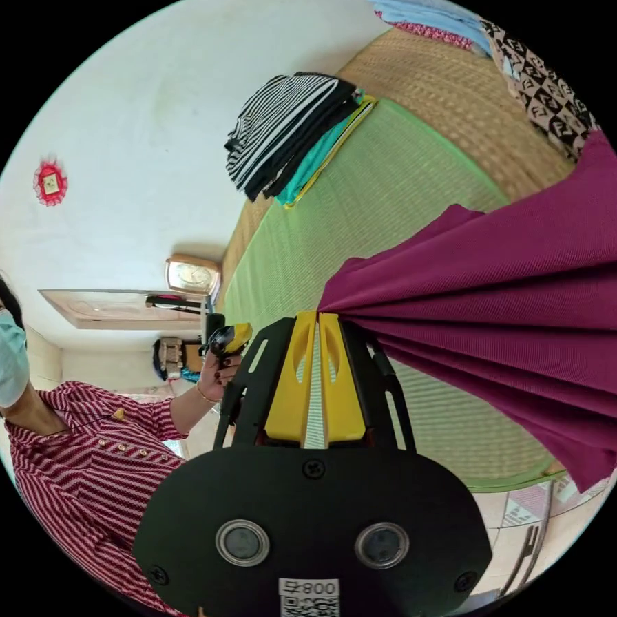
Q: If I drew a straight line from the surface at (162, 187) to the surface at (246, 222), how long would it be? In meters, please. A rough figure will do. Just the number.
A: 0.43
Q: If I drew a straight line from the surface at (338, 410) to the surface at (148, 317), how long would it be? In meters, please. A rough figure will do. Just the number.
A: 2.38
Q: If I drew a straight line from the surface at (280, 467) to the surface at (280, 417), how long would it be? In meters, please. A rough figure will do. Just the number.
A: 0.02
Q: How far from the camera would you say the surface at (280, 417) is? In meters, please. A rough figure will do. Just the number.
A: 0.06
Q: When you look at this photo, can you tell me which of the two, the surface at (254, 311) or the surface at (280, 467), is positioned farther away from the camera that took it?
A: surface at (254, 311)
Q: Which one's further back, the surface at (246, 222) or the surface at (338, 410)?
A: surface at (246, 222)
